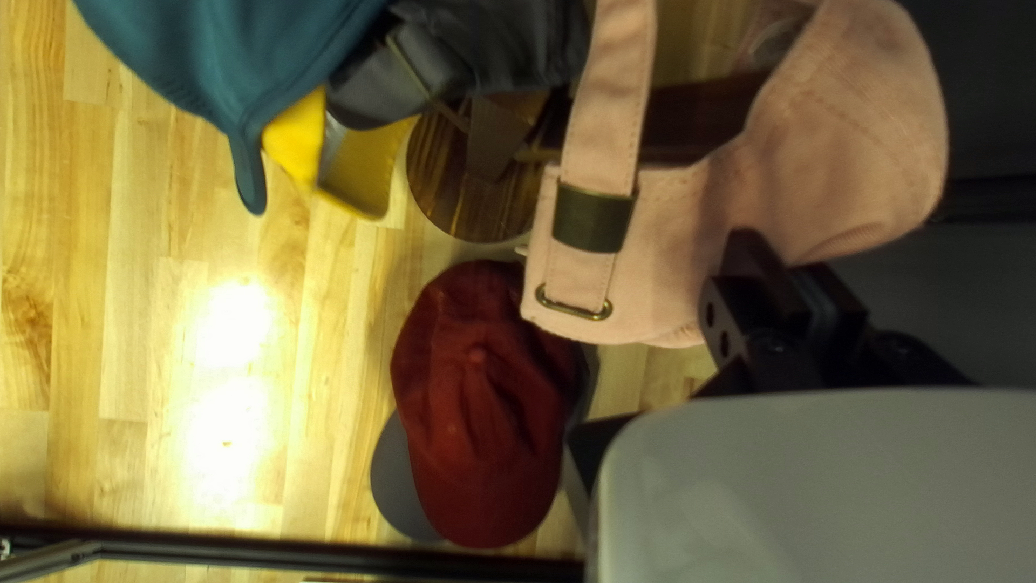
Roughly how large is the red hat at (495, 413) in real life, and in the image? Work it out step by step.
Physical size ≈ 27.4 cm
Edges: (463, 263), (522, 538)
Size in pixels = sqrt((522 - 463)^2 + (538 - 263)^2) = 281 px
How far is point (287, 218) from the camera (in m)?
0.57
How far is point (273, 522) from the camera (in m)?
0.61
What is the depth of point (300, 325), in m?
0.58
